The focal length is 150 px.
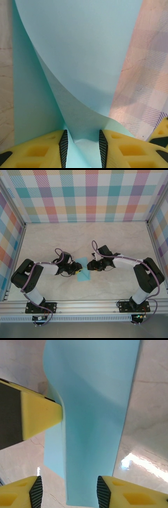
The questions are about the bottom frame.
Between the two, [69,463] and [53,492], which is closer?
[69,463]

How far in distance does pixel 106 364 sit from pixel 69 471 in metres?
0.115

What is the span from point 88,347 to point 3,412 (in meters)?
0.088

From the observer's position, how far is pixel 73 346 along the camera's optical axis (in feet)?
0.460

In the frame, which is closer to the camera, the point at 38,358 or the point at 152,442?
the point at 152,442

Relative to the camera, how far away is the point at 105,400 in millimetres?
130

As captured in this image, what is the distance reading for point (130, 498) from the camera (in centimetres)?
7.1

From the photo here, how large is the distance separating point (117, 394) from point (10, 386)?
8.0 centimetres

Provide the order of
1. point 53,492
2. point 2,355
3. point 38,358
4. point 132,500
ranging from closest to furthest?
point 132,500, point 38,358, point 53,492, point 2,355

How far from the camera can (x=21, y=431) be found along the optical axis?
0.106 metres

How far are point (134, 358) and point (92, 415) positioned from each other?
2.16 inches

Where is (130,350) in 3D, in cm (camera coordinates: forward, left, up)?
(11.2, -3.2, 5.2)

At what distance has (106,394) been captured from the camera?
5.07 inches

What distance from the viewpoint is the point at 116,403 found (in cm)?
12.5

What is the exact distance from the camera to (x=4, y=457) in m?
0.285

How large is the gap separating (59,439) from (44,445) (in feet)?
0.108

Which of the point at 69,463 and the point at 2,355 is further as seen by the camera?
the point at 2,355

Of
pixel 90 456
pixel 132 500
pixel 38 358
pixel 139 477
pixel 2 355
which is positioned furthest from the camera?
pixel 2 355

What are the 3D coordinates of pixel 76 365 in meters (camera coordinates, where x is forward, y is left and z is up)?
(0.142, 0.007, 0.054)

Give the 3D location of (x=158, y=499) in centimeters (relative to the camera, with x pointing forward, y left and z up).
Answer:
(6.5, -3.0, -3.0)

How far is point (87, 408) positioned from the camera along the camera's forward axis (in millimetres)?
143

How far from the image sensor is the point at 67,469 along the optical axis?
171mm

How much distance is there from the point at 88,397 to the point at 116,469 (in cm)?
6.7
